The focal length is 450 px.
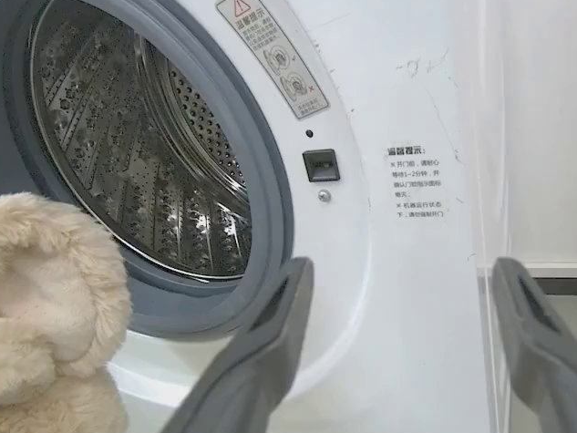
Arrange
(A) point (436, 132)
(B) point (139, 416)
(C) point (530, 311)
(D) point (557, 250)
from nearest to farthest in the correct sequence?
(C) point (530, 311)
(A) point (436, 132)
(B) point (139, 416)
(D) point (557, 250)

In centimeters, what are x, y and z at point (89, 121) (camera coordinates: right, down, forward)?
(-22.1, -10.7, 58.0)

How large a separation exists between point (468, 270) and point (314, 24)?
6.77 inches

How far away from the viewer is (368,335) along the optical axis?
0.336 m

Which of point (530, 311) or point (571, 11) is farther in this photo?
point (571, 11)

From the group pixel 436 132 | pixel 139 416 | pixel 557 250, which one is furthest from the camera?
pixel 557 250

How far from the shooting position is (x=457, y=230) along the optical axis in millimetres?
264

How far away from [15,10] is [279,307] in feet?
1.413

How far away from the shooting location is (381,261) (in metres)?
0.299

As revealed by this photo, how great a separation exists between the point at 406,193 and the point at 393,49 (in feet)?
0.270

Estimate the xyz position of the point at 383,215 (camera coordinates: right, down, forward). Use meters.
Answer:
(0.060, -0.001, 0.281)

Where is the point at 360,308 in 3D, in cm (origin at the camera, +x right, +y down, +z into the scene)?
(5.3, 6.9, 33.1)

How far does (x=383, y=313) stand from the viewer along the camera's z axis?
319 millimetres

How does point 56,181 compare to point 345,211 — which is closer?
point 345,211

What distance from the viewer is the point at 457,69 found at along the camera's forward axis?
226 millimetres

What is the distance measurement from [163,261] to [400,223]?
383 mm

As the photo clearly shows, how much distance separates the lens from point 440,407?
342 millimetres

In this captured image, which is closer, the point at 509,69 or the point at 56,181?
the point at 56,181

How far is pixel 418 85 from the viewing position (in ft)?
0.775

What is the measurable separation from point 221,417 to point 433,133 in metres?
0.210

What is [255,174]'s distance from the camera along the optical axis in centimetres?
33.4

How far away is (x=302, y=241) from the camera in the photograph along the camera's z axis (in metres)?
0.349

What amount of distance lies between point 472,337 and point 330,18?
0.224 m
